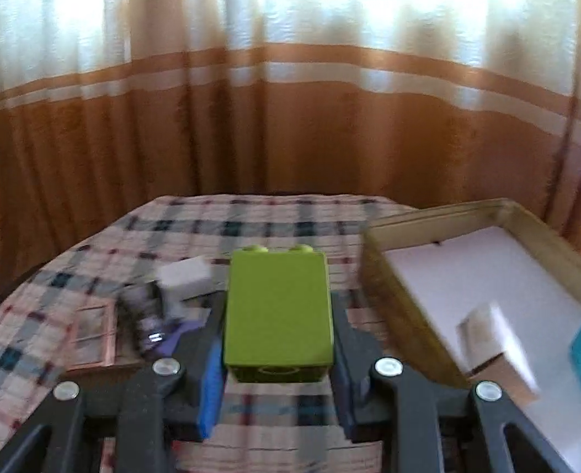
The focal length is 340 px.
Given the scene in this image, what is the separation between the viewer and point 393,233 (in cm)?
31.8

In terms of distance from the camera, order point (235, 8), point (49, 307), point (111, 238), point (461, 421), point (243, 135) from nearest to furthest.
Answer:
point (461, 421)
point (49, 307)
point (111, 238)
point (235, 8)
point (243, 135)

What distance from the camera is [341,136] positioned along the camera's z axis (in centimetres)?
56.2

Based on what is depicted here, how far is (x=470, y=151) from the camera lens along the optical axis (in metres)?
0.456

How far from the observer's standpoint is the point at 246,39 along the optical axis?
494 mm

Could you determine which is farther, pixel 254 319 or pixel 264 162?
pixel 264 162

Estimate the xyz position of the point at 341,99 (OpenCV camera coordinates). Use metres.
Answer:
(0.088, -0.233, 0.539)

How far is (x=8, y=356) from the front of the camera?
0.655 ft

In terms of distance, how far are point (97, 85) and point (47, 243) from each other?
0.717 metres

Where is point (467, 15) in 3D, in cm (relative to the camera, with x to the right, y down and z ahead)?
(25.8, -30.9, 35.6)

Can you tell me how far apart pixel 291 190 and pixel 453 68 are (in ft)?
1.148

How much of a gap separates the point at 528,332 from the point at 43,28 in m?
1.097

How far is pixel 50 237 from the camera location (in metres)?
0.999

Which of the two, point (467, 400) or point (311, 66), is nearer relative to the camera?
point (467, 400)

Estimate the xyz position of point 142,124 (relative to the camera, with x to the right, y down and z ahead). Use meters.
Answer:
(-0.303, -0.229, 0.619)

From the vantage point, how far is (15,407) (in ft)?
0.544

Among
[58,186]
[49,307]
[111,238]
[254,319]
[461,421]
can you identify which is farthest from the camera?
[58,186]

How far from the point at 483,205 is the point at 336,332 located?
320 mm

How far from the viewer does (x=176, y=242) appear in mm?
356

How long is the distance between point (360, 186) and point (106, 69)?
57.2 cm

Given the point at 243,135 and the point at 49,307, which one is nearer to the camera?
the point at 49,307

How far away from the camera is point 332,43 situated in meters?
0.494
